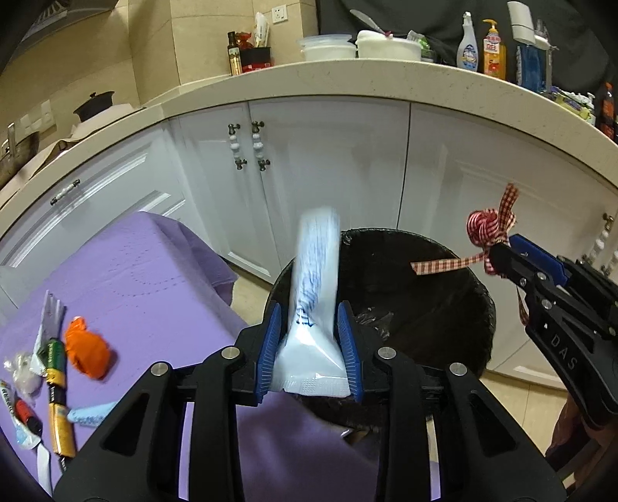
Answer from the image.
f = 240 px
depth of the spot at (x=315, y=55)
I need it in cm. 55.8 centimetres.
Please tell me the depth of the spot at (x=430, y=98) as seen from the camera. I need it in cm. 24.4 centimetres.
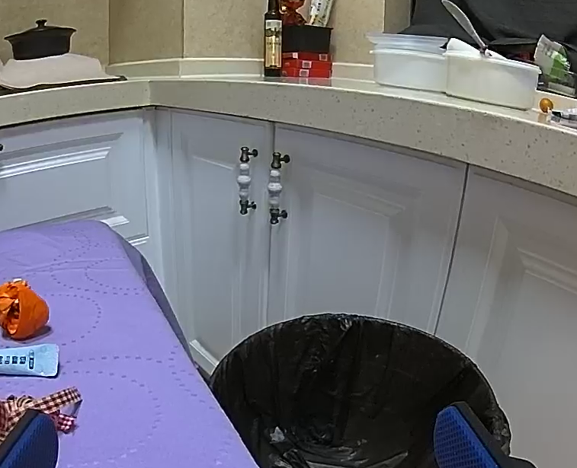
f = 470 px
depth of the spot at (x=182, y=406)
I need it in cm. 27.8 centimetres.
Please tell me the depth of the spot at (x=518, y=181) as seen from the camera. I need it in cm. 46.7 centimetres.
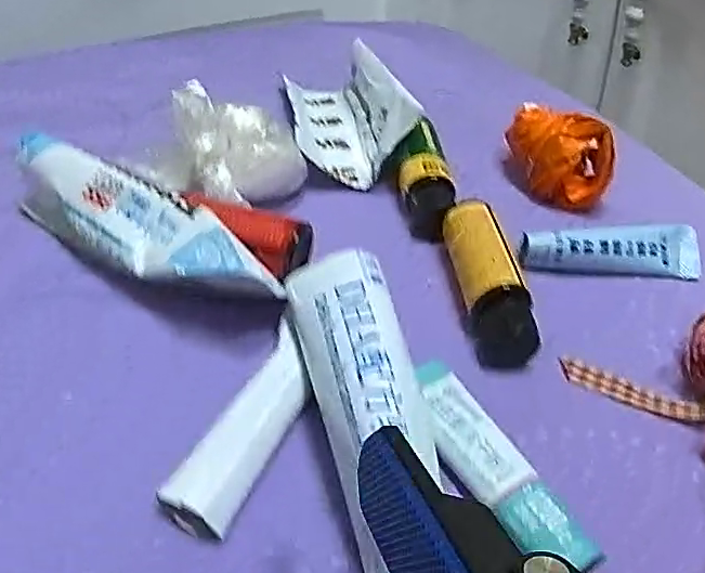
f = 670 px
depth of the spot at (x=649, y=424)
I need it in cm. 21.4 centimetres.
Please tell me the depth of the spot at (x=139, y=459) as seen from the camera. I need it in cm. 17.9 centimetres.
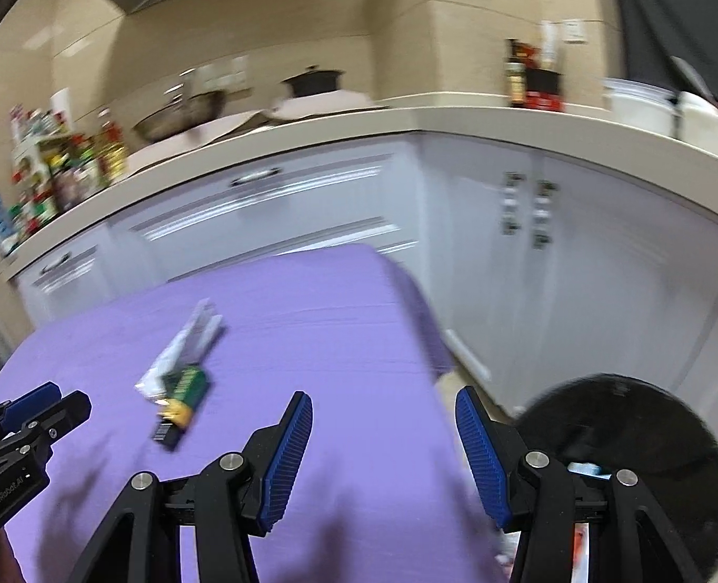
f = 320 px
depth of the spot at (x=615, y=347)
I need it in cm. 37.1 centimetres.
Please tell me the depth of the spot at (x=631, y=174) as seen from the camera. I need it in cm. 26.5 centimetres.
